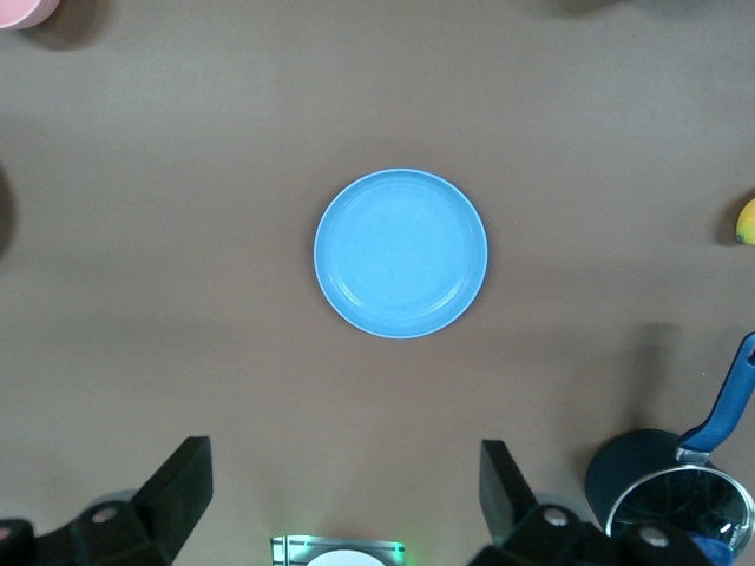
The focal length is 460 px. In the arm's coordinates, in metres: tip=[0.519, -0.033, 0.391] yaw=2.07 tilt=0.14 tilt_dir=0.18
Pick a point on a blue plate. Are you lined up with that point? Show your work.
Blue plate: at (399, 241)
Where the gripper would land: (382, 254)
Offset right in the picture ≈ 0.019 m
Offset up in the picture ≈ 0.017 m
Picture right, in the arm's axes = (cos(yaw), sin(yaw)) = (cos(2.07), sin(2.07)) = (-0.479, 0.878)
Picture up, in the arm's axes = (-sin(yaw), cos(yaw)) = (-0.878, -0.479)
Move = offset right × picture right + offset up × picture up = 0.019 × (-0.479, 0.878) + 0.017 × (-0.878, -0.479) = (-0.024, 0.009) m
Target = tip + move = (0.519, -0.033) + (-0.024, 0.009) = (0.495, -0.024) m
Distance to move = √((-0.024)² + 0.009²) = 0.026 m
Lined up (within 0.02 m)? 0.026 ≥ 0.02, so no
